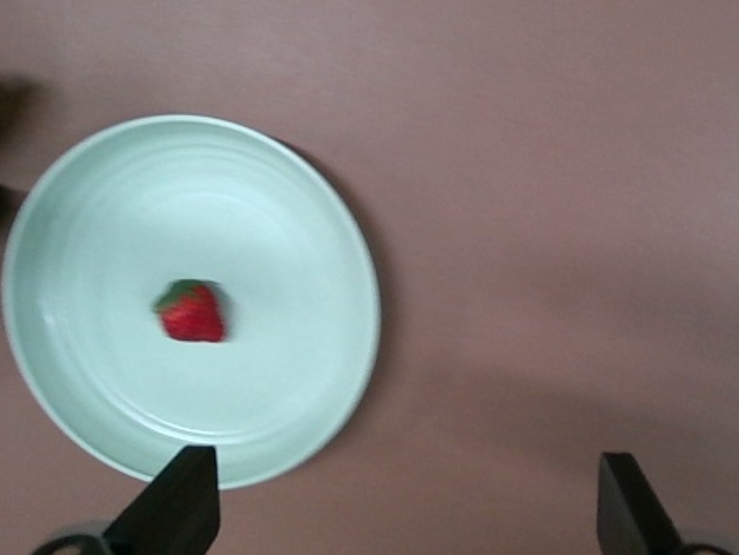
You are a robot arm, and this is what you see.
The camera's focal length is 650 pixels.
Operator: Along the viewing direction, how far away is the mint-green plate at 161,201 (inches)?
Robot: 13.7 inches
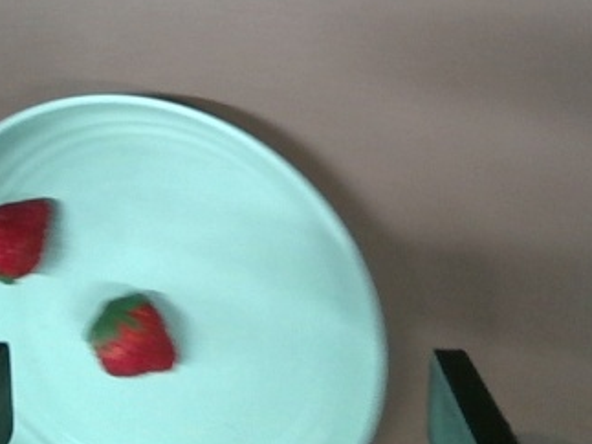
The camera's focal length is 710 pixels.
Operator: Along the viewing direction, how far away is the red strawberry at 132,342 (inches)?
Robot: 10.8 inches
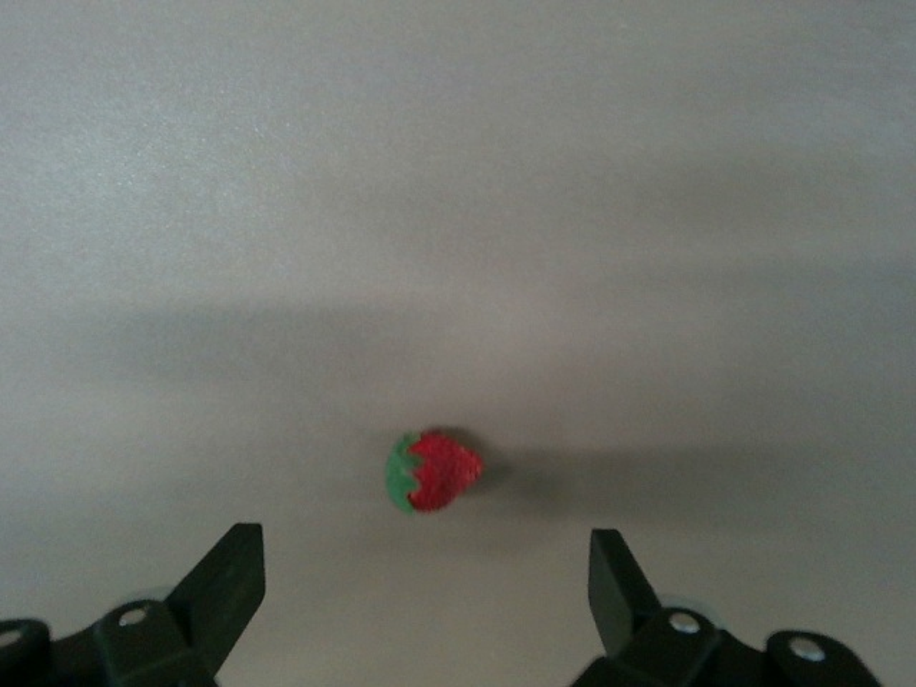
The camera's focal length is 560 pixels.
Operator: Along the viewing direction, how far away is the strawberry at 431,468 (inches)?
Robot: 8.0 inches
